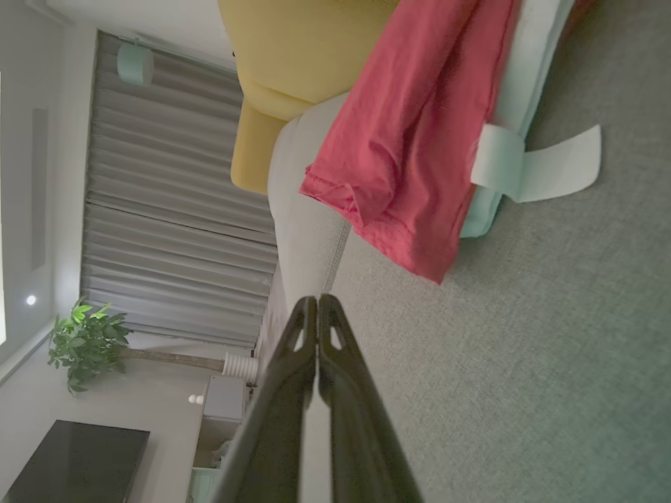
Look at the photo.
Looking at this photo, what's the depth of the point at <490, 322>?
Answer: 0.16 metres.
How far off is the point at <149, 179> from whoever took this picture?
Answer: 3.42 metres.
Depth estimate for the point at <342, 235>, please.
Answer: 0.59 metres.
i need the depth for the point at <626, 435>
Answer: 0.11 metres.
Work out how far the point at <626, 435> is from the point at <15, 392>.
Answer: 3.89 metres.
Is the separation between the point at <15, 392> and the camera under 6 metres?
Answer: Yes.
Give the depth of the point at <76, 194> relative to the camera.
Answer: 3.27 metres.
